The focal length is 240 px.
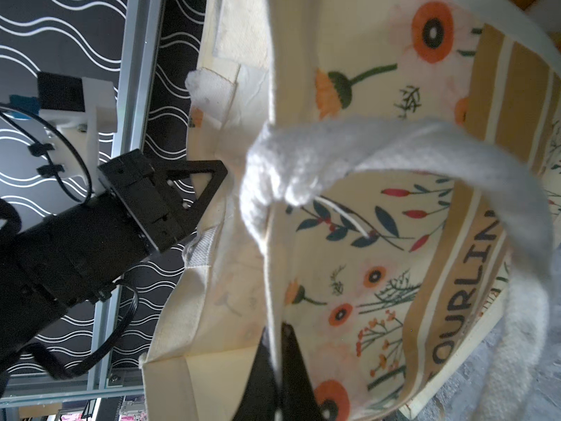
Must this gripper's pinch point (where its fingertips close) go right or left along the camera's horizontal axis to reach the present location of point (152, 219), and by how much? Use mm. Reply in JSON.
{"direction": "left", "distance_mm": 87}

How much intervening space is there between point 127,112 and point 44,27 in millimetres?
102

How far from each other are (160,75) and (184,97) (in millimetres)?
34

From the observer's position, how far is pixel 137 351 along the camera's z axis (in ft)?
1.616

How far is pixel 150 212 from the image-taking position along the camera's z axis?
16.4 cm

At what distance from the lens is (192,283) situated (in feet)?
0.759

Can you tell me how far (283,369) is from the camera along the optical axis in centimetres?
7.1

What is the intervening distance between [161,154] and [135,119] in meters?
0.057

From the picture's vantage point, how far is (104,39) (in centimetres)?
25.4

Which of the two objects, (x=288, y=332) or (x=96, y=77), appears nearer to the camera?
(x=288, y=332)

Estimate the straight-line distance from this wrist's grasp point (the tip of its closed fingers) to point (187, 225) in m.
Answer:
0.121

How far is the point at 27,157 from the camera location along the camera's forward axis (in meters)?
0.287

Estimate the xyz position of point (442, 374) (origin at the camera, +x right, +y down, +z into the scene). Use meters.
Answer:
(0.186, 0.176, 0.277)

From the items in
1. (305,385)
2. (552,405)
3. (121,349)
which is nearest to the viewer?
(305,385)

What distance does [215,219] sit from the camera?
9.34 inches

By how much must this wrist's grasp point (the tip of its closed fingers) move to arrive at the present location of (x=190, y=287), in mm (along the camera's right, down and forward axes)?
(-86, 22, 135)

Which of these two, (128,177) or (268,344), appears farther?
(128,177)

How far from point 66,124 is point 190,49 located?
0.176 meters

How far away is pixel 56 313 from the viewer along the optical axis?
0.469ft

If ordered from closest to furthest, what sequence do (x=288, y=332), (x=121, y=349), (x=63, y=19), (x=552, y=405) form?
(x=288, y=332) → (x=552, y=405) → (x=63, y=19) → (x=121, y=349)

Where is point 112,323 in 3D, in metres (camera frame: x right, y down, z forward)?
(-0.291, 0.184, 0.408)

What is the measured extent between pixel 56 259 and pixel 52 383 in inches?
19.46

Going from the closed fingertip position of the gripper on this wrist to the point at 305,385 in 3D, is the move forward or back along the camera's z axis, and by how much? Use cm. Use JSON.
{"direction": "back", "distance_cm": 3.0}

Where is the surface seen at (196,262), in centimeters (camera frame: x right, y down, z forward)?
(-8.3, 4.8, 23.0)

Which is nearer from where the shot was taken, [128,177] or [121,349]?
[128,177]

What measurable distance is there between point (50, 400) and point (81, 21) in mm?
591

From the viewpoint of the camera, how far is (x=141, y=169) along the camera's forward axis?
0.548 feet
